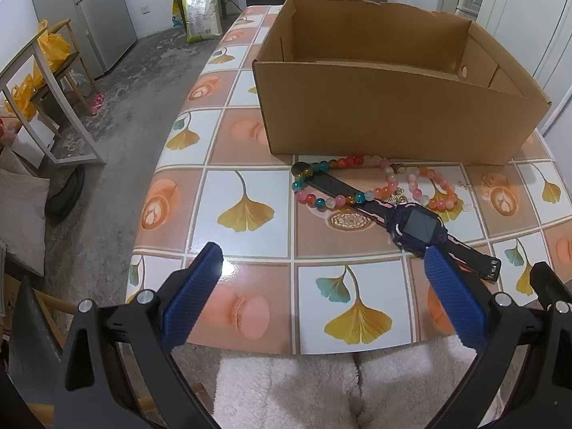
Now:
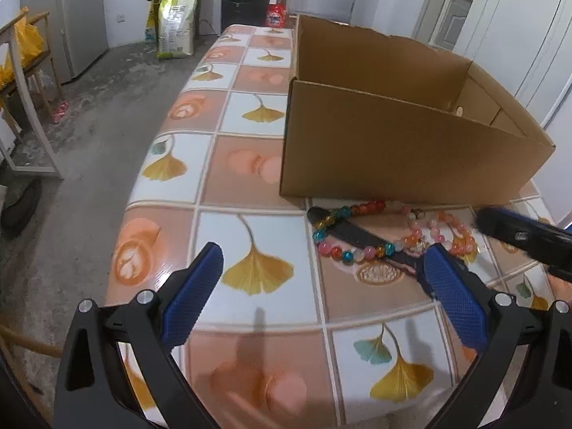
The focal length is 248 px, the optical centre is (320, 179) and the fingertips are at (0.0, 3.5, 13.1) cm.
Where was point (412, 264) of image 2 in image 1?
[382, 214]
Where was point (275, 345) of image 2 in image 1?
[250, 273]
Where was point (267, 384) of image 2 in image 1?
[239, 304]
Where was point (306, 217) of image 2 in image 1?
[290, 171]
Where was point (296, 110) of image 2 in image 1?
[264, 86]
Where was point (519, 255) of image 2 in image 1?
[514, 219]
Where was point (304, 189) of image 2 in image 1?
[290, 148]
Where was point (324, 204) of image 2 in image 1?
[308, 159]
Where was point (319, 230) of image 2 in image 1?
[297, 180]
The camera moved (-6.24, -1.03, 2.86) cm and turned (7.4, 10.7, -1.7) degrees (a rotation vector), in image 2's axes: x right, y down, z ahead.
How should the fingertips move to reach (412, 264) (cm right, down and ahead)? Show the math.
Match in image 1: (382, 214)
Lens distortion: too large to triangulate
Depth ~ 18.6 cm
Right of the camera ~ 7.6 cm
Down from the camera ~ 7.0 cm
From the fingertips = (right, down, depth) - fingertips = (7.6, 7.0, 18.6) - (0.0, 3.5, 13.1) = (7.6, 3.5, 5.5) cm
Between the fingers? no
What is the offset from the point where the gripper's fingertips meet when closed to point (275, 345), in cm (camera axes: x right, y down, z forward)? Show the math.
Match in image 1: (250, 273)
Lens distortion: significant, but it mostly cancels in the depth
Corrected for the turn = (250, 273) rotated by (-7.4, -10.7, 1.7) degrees = (186, 318)
Disparity in x = 186 - 275 = -89 px
Pixels from centre = 186 - 320 = -134 px
Depth = (focal length * move right - pixels from centre * move ahead) / disparity = (248 * (-6.24) - (-134) * 2.86) / (-89) = (-1547.52 - (-383.24)) / (-89) = -1164.28 / (-89) = 13.1 cm
Right of the camera ~ -2.9 cm
Down from the camera ~ 10.7 cm
From the fingertips = (right, down, depth) - fingertips = (-2.9, 10.7, 13.1) - (0.0, 3.5, 13.1) = (-2.9, 7.2, 0.0) cm
Between the fingers? no
